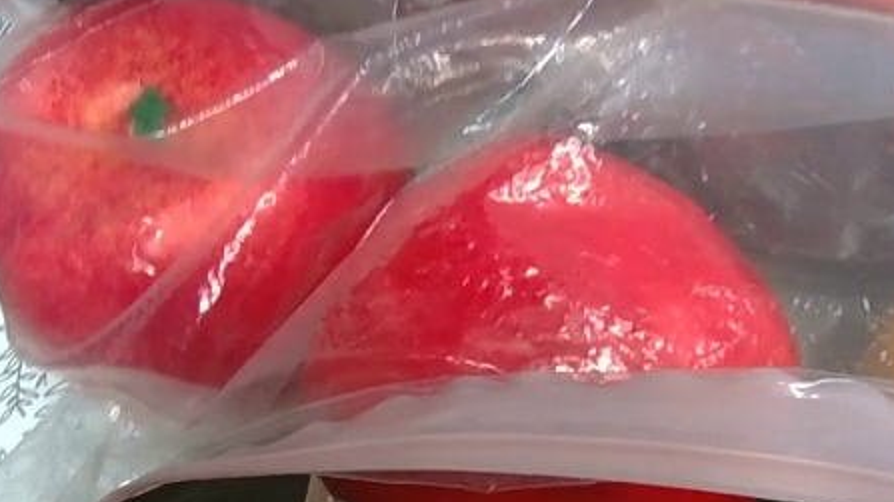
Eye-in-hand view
depth at the red apple near [179, 159]	12.0 centimetres
true width of the red apple near [179, 159]	6.9 centimetres
